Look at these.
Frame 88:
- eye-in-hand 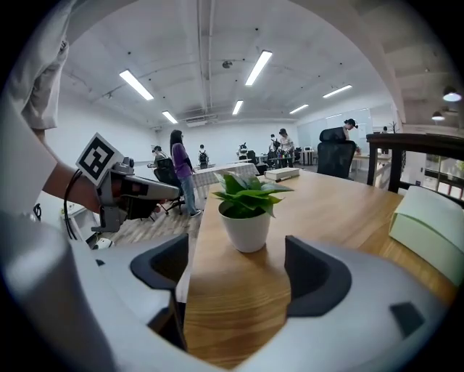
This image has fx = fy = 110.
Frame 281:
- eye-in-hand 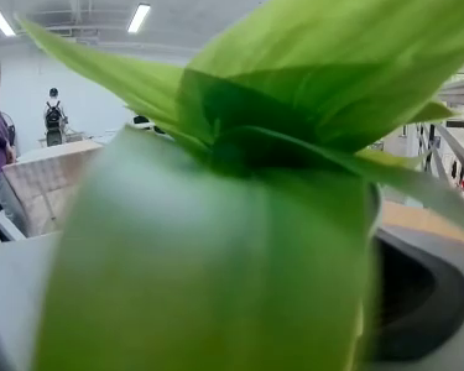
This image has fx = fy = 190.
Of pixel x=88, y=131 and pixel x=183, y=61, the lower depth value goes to pixel x=88, y=131.
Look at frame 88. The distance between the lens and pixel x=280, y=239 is 22 cm.
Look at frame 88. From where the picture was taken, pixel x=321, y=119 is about 396 cm away.
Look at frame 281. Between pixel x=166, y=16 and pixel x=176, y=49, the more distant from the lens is pixel x=176, y=49.
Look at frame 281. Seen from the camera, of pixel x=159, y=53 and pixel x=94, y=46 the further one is pixel x=159, y=53.
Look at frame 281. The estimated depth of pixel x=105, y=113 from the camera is 386 cm.
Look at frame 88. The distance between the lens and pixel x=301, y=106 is 383 cm.
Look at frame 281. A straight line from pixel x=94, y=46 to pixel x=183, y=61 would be 243 cm long.
